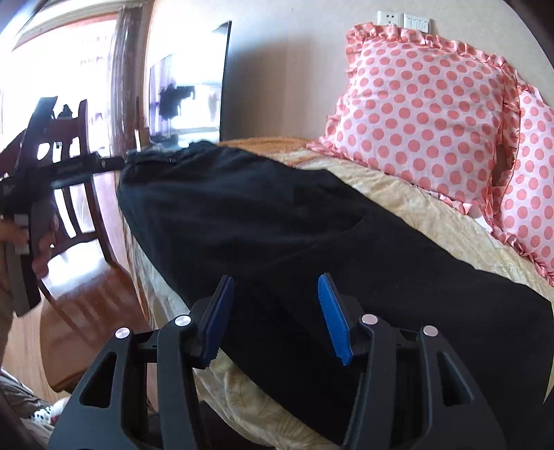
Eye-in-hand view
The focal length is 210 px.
Say the depth of the point at [130, 82]. Measure in cm. Number only.
Answer:
198
Give me the depth of the point at [118, 141]. Measure in cm. Number only.
Answer:
232
Is the point at [124, 74] more in the foreground than the point at [276, 344]?
Answer:
Nope.
